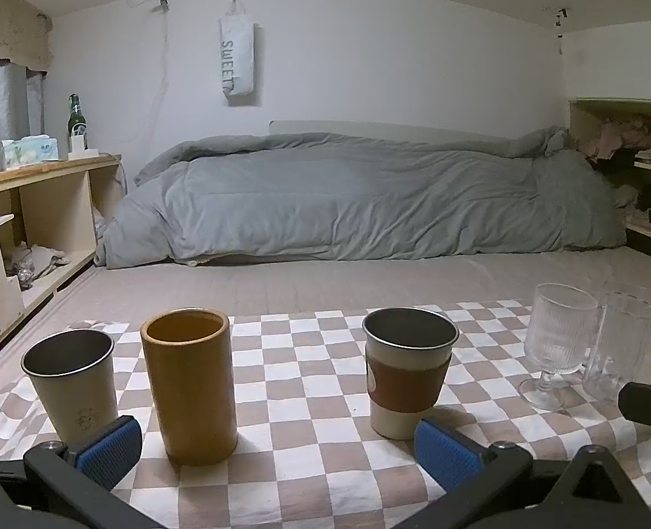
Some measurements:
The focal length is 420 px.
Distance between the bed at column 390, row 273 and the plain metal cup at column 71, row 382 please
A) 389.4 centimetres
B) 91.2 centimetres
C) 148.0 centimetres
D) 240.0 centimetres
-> B
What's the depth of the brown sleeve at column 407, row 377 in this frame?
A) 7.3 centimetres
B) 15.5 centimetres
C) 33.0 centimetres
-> C
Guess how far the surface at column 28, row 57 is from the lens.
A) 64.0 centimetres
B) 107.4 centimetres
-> B
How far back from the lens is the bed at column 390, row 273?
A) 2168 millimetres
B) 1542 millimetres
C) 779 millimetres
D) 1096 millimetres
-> D
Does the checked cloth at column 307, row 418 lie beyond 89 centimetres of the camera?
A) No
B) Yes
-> A
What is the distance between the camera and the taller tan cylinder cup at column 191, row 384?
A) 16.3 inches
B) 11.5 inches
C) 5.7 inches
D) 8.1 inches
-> B
